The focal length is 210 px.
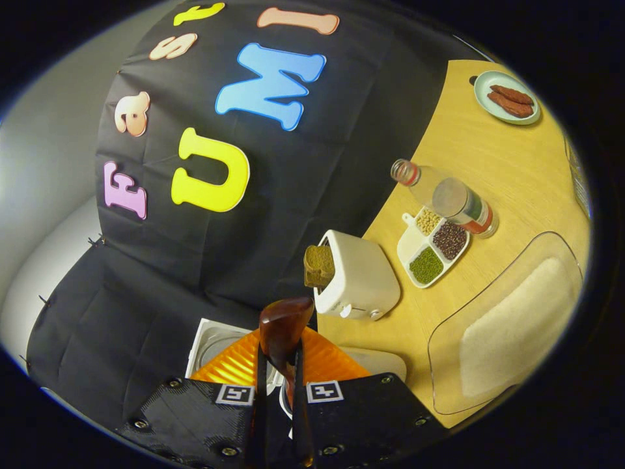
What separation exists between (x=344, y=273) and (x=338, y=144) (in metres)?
0.452

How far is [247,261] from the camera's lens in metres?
0.826

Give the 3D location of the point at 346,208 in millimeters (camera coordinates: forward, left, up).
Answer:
(720, -120, 100)

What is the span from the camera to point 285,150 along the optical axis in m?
0.618

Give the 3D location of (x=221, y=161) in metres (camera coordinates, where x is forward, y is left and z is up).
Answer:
(0.642, 0.309, 0.292)

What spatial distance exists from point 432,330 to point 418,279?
0.132 metres

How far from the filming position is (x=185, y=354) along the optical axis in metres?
0.757

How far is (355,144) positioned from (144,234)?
1.008 meters

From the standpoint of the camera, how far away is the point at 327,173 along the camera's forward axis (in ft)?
2.154

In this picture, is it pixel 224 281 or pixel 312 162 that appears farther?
pixel 224 281

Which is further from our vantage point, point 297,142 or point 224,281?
point 224,281

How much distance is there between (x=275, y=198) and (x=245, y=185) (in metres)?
0.116

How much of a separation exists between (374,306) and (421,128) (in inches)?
24.52

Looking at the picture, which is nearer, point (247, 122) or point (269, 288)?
point (247, 122)

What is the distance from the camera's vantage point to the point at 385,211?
26.30 inches

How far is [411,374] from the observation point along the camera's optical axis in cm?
29.3

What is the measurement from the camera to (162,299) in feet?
2.802

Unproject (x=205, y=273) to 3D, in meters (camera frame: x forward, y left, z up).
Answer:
(0.853, 0.483, -0.206)

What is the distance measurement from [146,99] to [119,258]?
38.82 inches

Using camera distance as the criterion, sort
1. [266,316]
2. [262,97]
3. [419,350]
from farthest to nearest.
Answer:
1. [262,97]
2. [419,350]
3. [266,316]

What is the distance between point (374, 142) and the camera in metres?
0.588

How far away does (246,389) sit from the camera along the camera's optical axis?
0.058 meters

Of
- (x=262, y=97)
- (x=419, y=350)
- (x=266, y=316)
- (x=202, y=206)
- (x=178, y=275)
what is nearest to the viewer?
(x=266, y=316)
